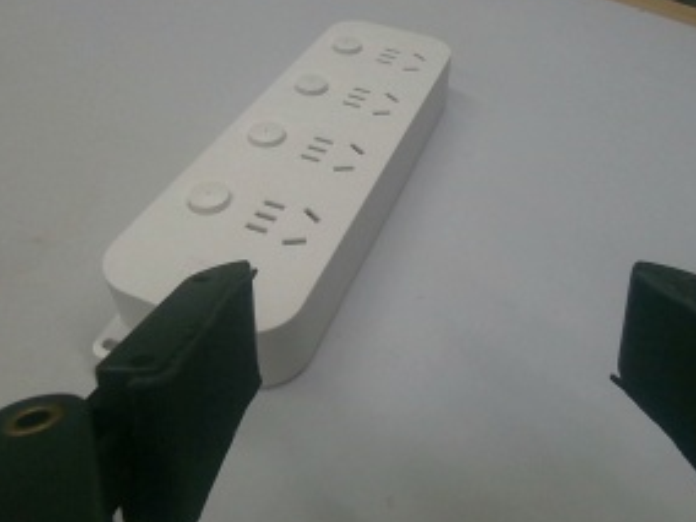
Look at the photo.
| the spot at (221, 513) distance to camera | 14.9 centimetres |
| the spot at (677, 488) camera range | 15.6 centimetres |
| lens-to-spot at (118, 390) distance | 6.6 centimetres |
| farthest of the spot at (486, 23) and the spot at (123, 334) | the spot at (486, 23) |
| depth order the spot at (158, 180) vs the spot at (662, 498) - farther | the spot at (158, 180) |
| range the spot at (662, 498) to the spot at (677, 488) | 0.6 centimetres |
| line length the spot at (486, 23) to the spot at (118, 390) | 37.8 centimetres |
